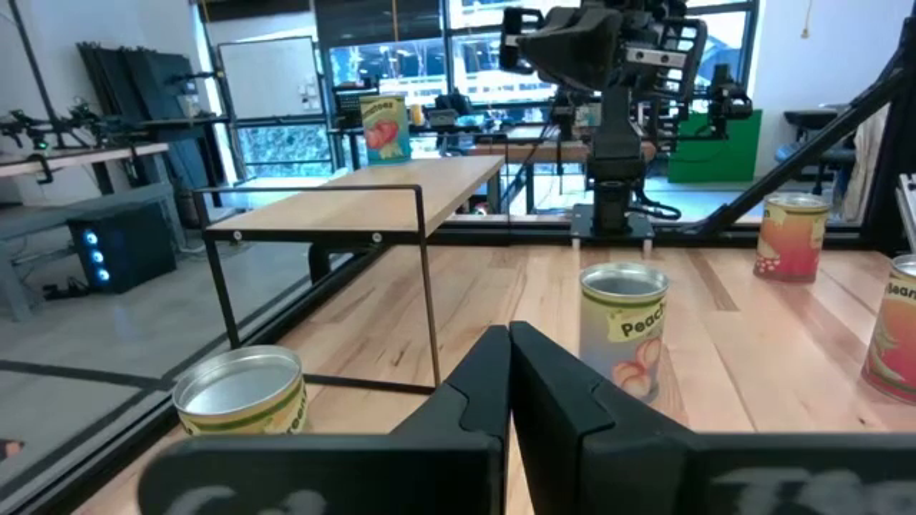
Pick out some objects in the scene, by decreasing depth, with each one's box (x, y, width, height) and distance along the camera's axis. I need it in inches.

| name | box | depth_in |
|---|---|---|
| whiteboard | [219, 37, 104, 82] | 178.3 |
| green box | [668, 110, 93, 73] | 174.0 |
| black computer tower | [69, 203, 107, 90] | 111.3 |
| wooden shelf | [0, 143, 169, 34] | 103.3 |
| tin can | [359, 96, 52, 69] | 25.4 |
| tin can | [754, 193, 76, 89] | 21.4 |
| wooden shelf | [208, 156, 296, 80] | 20.5 |
| tin can | [580, 263, 88, 139] | 13.5 |
| tin can | [173, 346, 133, 89] | 10.7 |

